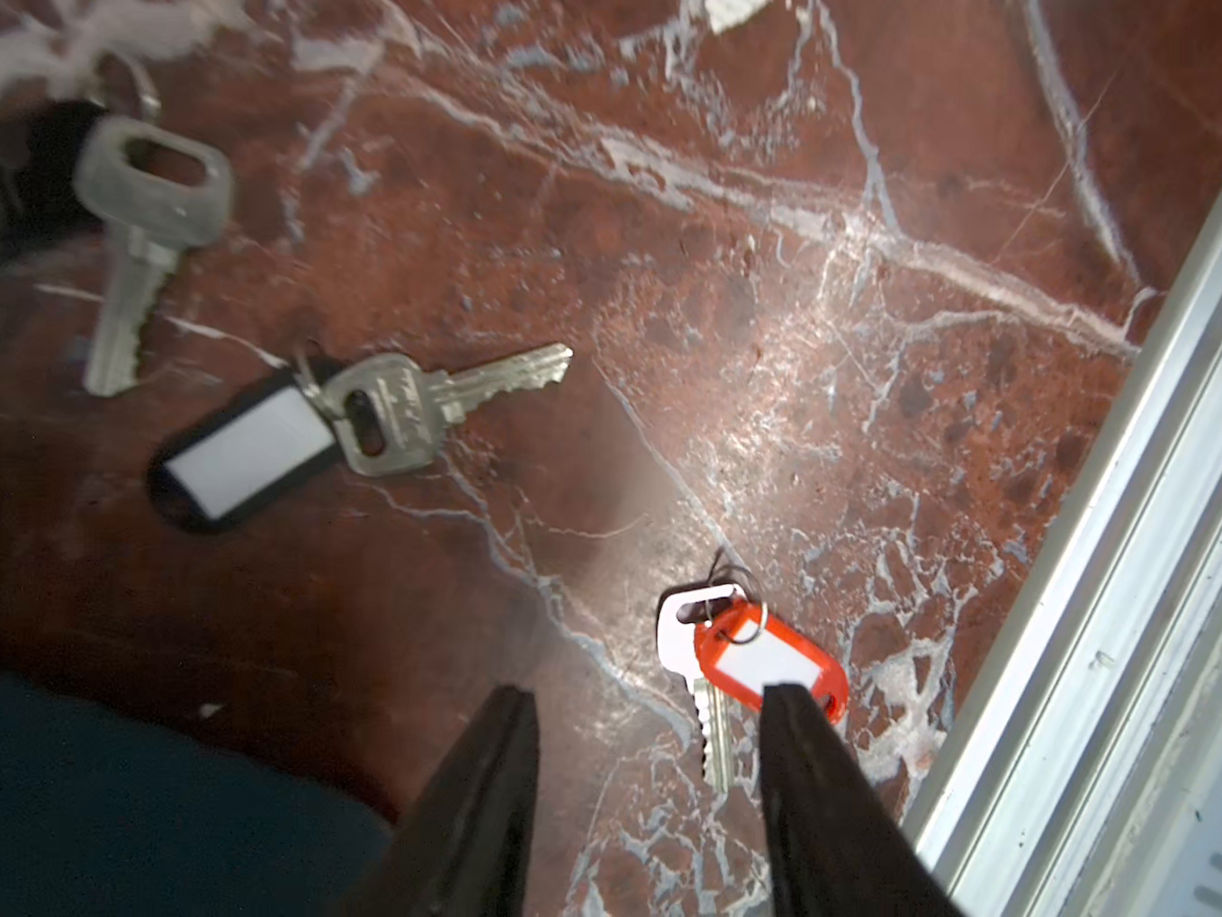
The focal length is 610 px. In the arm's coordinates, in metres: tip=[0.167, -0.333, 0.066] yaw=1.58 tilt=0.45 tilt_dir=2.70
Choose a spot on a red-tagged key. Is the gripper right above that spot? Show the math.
Red-tagged key: at (760, 660)
Where the gripper would land: (600, 575)
Error right in the picture ≈ 0.041 m
Error up in the picture ≈ -0.022 m
Picture right, in the arm's axes = (cos(yaw), sin(yaw)) = (cos(1.58), sin(1.58)) = (-0.009, 1.000)
Picture up, in the arm's axes = (-sin(yaw), cos(yaw)) = (-1.000, -0.009)
Move = error right * picture right + error up * picture up = 0.041 * (-0.009, 1.000) + (-0.022) * (-1.000, -0.009) = (0.022, 0.041) m
Goal = tip + move = (0.167, -0.333) + (0.022, 0.041) = (0.189, -0.292) m
Distance to move = sqrt(0.022^2 + 0.041^2) = 0.047 m
Lined up (within 0.02 m)? 0.047 >= 0.02, so no
